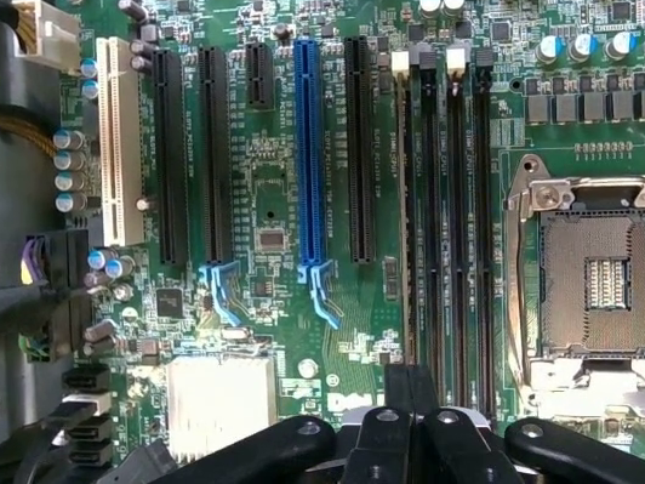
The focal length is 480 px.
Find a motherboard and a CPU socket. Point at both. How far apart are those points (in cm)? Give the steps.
Motherboard: pixel (274, 206), depth ≈ 20.3 cm
CPU socket: pixel (606, 267), depth ≈ 18.7 cm
Offset in the image plane ≈ 13.6 cm
Depth offset = 20.3 − 18.7 = 1.6 cm
Straight-line distance = √(offset in the image plane² + depth offset²) = √(13.6² + 1.6²) = 13.7 cm
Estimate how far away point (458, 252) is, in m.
0.19
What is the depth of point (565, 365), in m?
0.19
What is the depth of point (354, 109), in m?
0.19
